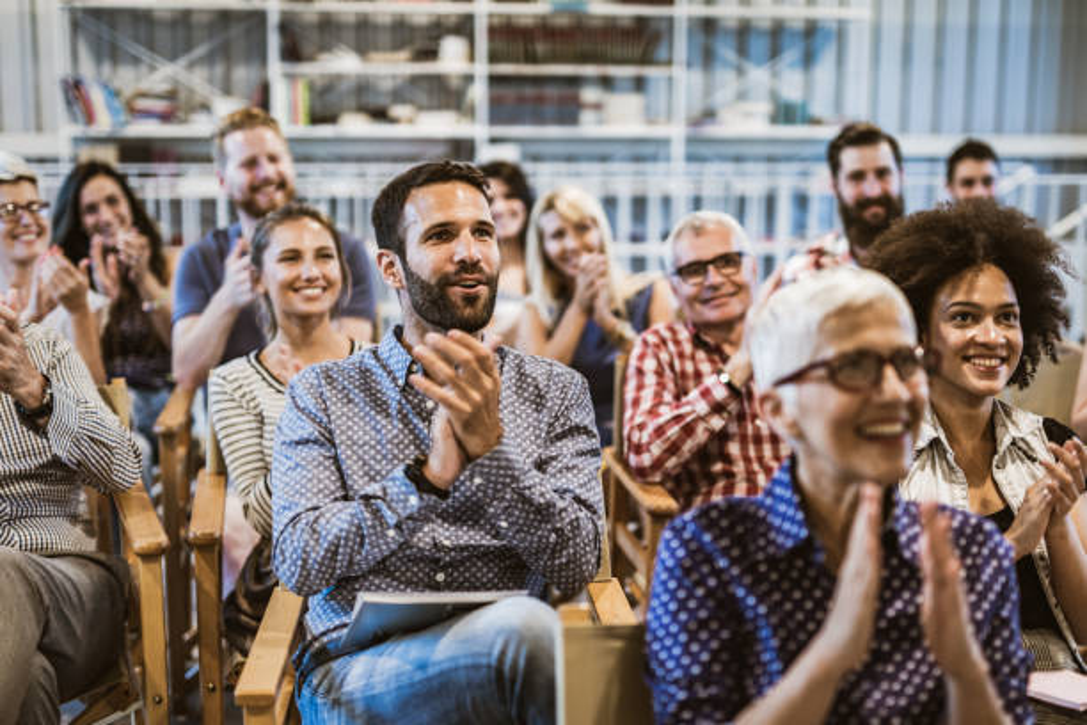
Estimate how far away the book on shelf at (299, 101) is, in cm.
664.6
